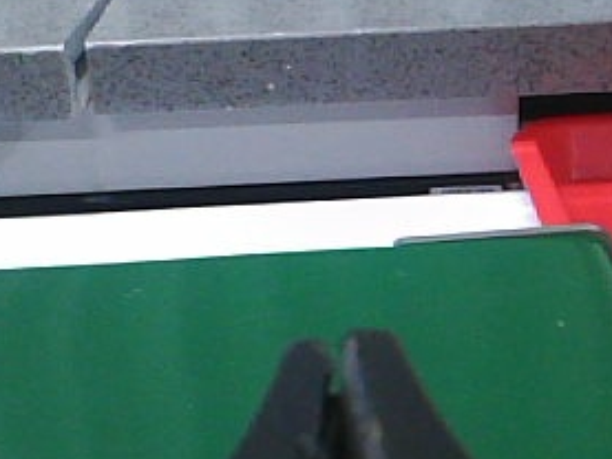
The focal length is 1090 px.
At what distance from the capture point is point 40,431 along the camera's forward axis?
1.039 ft

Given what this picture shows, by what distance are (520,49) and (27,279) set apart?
10.43 inches

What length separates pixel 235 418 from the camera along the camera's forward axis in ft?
1.036

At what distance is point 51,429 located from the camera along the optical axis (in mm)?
317

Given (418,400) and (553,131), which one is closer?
(418,400)

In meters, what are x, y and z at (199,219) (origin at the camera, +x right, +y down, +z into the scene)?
(-0.054, -0.005, 0.563)

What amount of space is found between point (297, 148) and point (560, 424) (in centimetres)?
28.8

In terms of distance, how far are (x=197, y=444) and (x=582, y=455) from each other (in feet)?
0.339

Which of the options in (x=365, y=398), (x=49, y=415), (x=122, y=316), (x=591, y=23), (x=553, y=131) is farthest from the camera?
(x=553, y=131)

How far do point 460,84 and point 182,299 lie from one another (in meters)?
0.223

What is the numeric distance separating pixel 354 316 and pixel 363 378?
9.94 inches

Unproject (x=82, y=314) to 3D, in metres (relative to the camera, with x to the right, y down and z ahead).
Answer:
(-0.074, 0.028, 0.366)

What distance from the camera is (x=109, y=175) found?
57.5cm

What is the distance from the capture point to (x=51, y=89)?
53.4 centimetres

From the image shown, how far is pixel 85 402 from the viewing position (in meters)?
0.326

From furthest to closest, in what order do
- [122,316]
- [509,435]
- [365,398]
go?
[122,316] > [509,435] > [365,398]

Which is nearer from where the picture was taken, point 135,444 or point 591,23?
point 135,444

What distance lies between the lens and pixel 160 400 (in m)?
0.325

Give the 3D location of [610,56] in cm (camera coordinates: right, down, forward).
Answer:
(14.9, -8.5, 52.4)

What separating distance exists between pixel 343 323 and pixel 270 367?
0.030 meters

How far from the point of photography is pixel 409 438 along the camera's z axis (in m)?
0.092

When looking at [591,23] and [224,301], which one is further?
[591,23]

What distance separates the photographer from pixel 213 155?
56.8 cm
